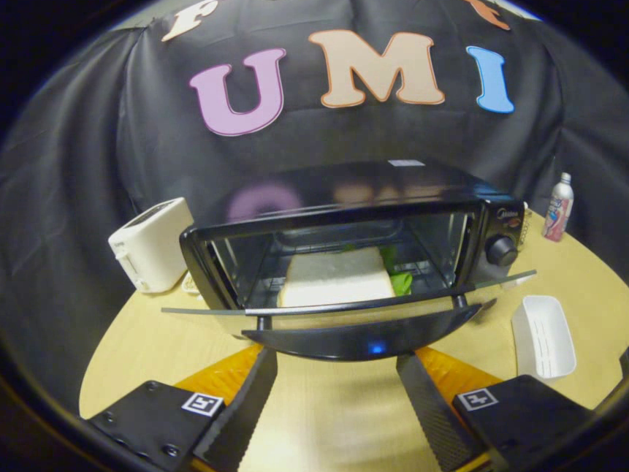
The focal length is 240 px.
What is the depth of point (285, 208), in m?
0.200
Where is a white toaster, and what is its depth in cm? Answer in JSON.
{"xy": [152, 244], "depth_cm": 35.7}
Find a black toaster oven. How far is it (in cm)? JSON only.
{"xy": [370, 196], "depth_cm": 20.8}
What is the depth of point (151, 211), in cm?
44.4
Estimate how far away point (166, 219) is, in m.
0.400
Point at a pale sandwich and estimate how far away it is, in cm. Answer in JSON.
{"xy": [337, 277], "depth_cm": 24.2}
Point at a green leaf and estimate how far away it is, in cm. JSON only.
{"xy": [401, 280], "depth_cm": 22.8}
